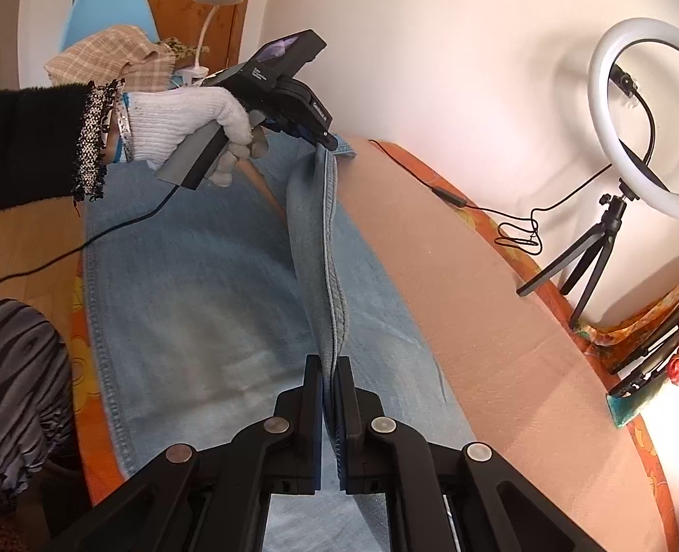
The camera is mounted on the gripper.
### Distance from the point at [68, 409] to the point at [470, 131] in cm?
70.4 centimetres

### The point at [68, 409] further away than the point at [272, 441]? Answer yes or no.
yes

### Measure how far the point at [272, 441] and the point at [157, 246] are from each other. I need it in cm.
28.5 centimetres

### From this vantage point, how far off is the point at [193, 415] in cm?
18.6 centimetres

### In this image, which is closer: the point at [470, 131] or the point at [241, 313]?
the point at [241, 313]

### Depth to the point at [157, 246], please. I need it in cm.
28.3 centimetres

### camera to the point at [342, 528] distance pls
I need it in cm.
15.4 centimetres

